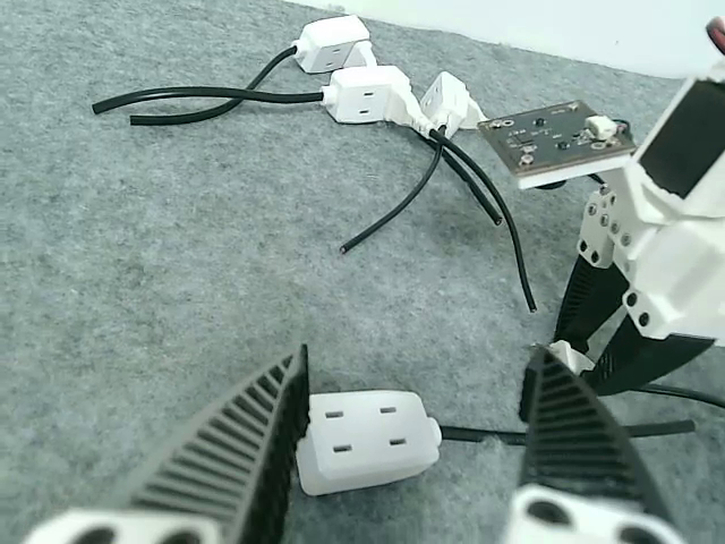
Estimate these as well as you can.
Question: Please verify whether the lens is less than 400 mm from the spot at (62, 320). Yes or no?
Answer: Yes.

Question: In this picture, how far from the camera is the outlet socket at pixel (365, 440), in millimetres? Tell me briefly.
Answer: The outlet socket at pixel (365, 440) lies at roughly 174 mm from the camera.

Question: camera to the spot at (497, 323) distance pls
Use millimetres. Tell me briefly.
Answer: From where the picture was taken, the spot at (497, 323) is about 257 mm away.

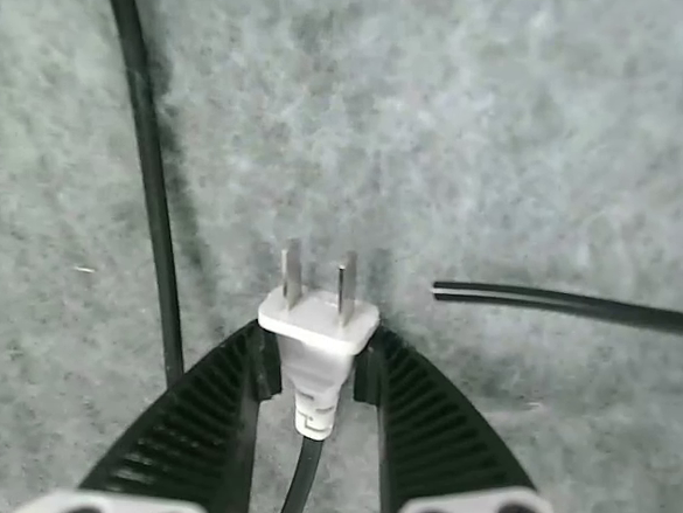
Question: Please verify whether the lens is less than 300 mm from the white two-prong plug at pixel (315, 326). Yes or no?
Answer: Yes.

Question: In this picture, how far from the camera is the spot at (196, 233), in millimetres? Tell me briefly.
Answer: The spot at (196, 233) lies at roughly 118 mm from the camera.

Question: camera to the spot at (260, 50) distance pls
Use millimetres. Tell me briefly.
Answer: From where the picture was taken, the spot at (260, 50) is about 97 mm away.

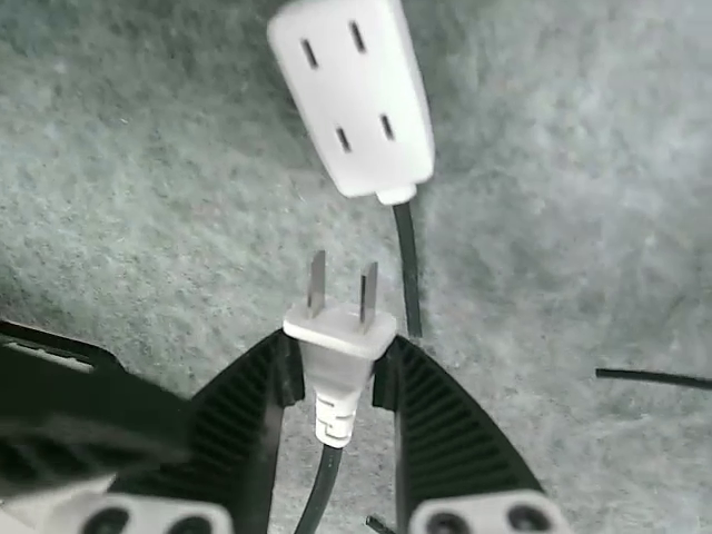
Question: Please verify whether the lens is less than 200 mm from the plug at pixel (339, 327). Yes or no?
Answer: Yes.

Question: In this picture, how far from the camera is the spot at (393, 155), in millimetres? Tell me briefly.
Answer: The spot at (393, 155) lies at roughly 129 mm from the camera.

Question: camera to the spot at (508, 37) distance pls
Use millimetres. Tell me briefly.
Answer: From where the picture was taken, the spot at (508, 37) is about 125 mm away.

